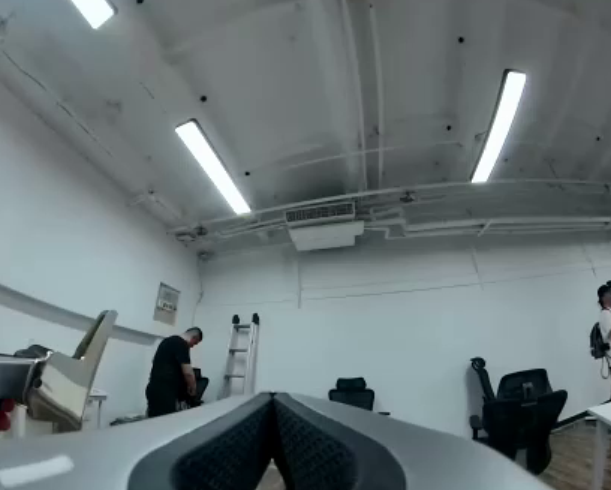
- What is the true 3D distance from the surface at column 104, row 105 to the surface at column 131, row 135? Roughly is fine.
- ~5 feet
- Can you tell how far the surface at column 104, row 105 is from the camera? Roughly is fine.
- Roughly 21 feet from the viewpoint.
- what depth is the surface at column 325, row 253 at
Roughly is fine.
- I'd say 44 feet.
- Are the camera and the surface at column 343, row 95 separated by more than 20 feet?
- yep
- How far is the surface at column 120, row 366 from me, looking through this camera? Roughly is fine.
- The camera is 24 feet from the surface at column 120, row 366.
